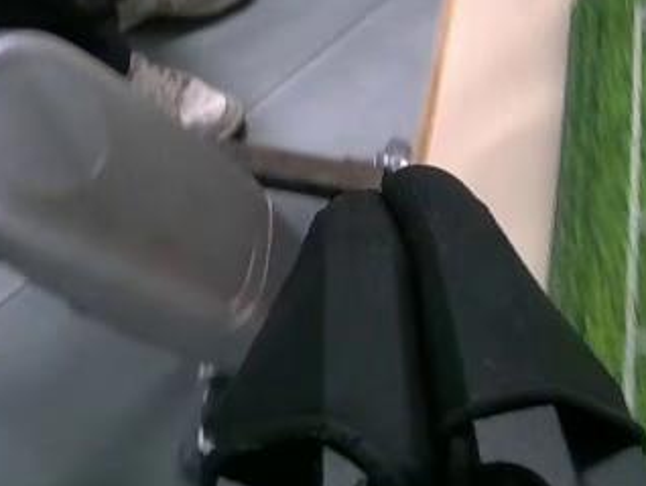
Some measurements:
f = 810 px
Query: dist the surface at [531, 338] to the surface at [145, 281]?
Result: 31 centimetres
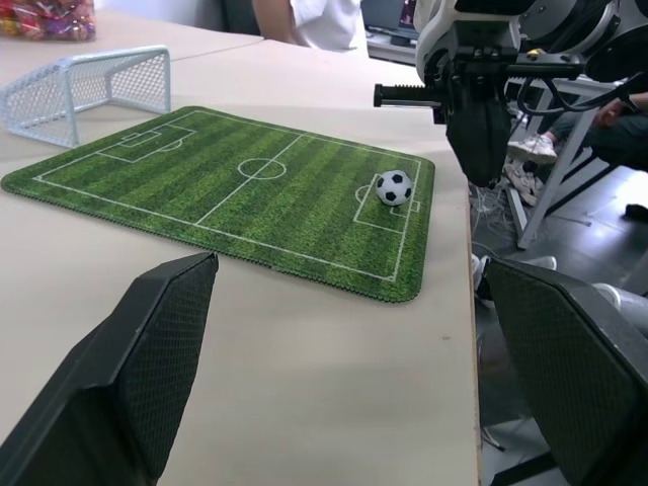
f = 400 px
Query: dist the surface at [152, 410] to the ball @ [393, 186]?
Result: 21 centimetres
